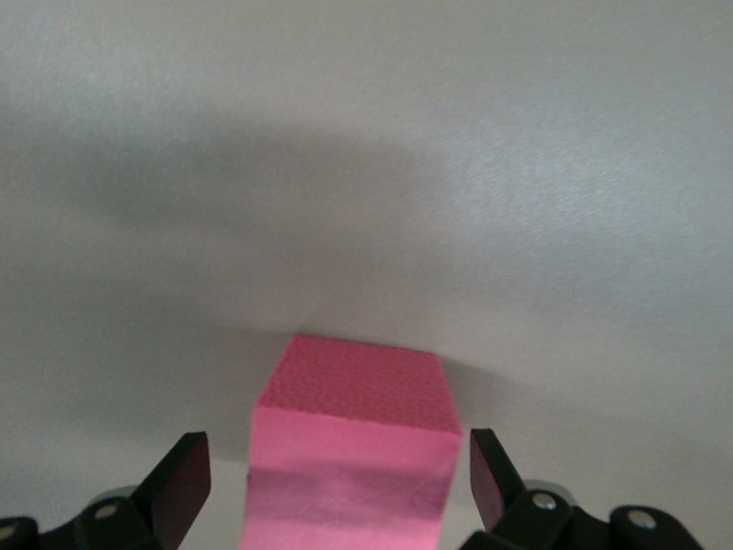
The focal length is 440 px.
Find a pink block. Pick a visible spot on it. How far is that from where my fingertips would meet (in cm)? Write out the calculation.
Where the fingertips would meet: pixel (340, 438), depth ≈ 16.4 cm
Pink block: pixel (355, 440), depth ≈ 12.5 cm
Forward = object depth − fingertip depth = 12.5 − 16.4 = -3.9 cm
Right of the fingertips ≈ 0.7 cm
Down from the fingertips ≈ -1.3 cm
Straight-line distance = √(forward² + right² + down²) = √((-3.9)² + 0.7² + (-1.3)²) = 4.2 cm
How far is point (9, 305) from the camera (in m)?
0.178
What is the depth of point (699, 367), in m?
0.181
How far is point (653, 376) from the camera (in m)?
0.182
